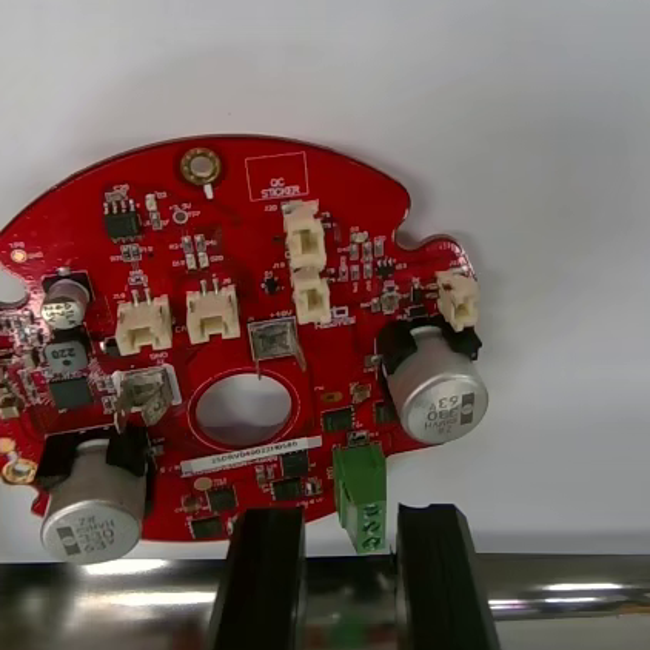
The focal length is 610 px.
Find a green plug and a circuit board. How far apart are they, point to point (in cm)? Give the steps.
Green plug: pixel (359, 498), depth ≈ 11.7 cm
Circuit board: pixel (248, 268), depth ≈ 10.2 cm
Difference in the image plane ≈ 4.9 cm
Depth difference = 11.7 − 10.2 = 1.5 cm
Total distance = √(difference in the image plane² + depth difference²) = √(4.9² + 1.5²) = 5.1 cm
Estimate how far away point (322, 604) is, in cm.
13.5
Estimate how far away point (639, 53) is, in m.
0.11
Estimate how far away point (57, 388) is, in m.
0.11
